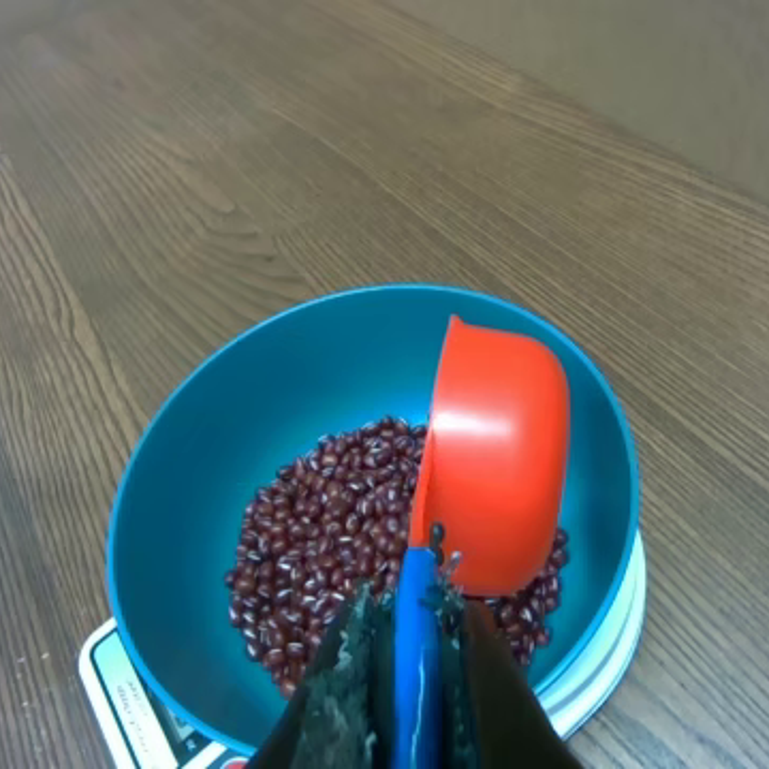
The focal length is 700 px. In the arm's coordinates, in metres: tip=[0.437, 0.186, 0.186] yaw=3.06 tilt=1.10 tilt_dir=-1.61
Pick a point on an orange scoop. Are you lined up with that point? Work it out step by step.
Orange scoop: pixel (498, 447)
Spot straight below the gripper: (435, 636)
Gap right in the image ~ 0.010 m
Gap up in the image ~ 0.044 m
Image right, in the arm's axes = (cos(yaw), sin(yaw)) = (cos(3.06), sin(3.06)) = (-0.997, 0.082)
Image up, in the arm's axes = (-sin(yaw), cos(yaw)) = (-0.082, -0.997)
Move = gap right * image right + gap up * image up = 0.010 * (-0.997, 0.082) + 0.044 * (-0.082, -0.997) = (-0.014, -0.043) m
New position = tip + move = (0.437, 0.186) + (-0.014, -0.043) = (0.423, 0.143) m
Distance to move = sqrt((-0.014)**2 + (-0.043)**2) = 0.045 m
Lined up (within 0.02 m)? 0.045 >= 0.02, so no
